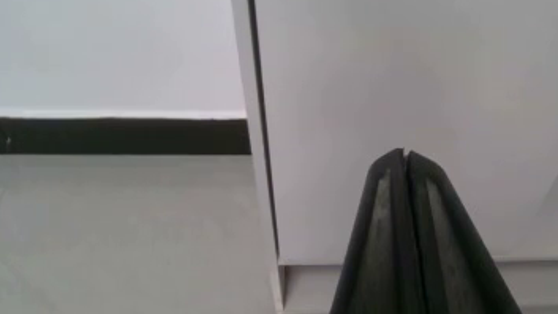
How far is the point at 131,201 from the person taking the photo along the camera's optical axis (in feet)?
2.584

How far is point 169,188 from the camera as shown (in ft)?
2.616

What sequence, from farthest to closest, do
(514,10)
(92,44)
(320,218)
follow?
(92,44) → (320,218) → (514,10)

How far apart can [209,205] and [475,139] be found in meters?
0.460

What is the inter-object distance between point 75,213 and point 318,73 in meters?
0.539

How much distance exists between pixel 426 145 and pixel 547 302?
1.345ft

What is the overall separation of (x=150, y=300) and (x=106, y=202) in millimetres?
171

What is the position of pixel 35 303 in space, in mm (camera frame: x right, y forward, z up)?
(-308, 702, -189)

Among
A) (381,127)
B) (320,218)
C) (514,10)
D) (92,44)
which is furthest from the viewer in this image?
(92,44)

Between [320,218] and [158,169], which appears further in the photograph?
[158,169]

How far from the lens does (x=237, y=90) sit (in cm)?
74.9

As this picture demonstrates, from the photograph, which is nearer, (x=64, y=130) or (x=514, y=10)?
(x=514, y=10)

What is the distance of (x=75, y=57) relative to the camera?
72.7 cm

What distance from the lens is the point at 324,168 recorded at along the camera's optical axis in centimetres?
43.8

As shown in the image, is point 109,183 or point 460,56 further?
point 109,183

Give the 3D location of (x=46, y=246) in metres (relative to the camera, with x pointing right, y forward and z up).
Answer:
(-0.312, 0.751, -0.124)

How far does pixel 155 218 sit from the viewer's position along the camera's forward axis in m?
0.770

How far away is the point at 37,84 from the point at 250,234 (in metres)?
0.350

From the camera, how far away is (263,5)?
0.325 meters

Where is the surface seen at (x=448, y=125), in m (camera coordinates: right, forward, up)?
(0.134, 0.397, 0.025)

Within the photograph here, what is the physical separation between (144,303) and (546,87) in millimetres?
555

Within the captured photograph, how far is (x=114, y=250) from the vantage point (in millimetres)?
743

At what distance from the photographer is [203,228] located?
756 mm
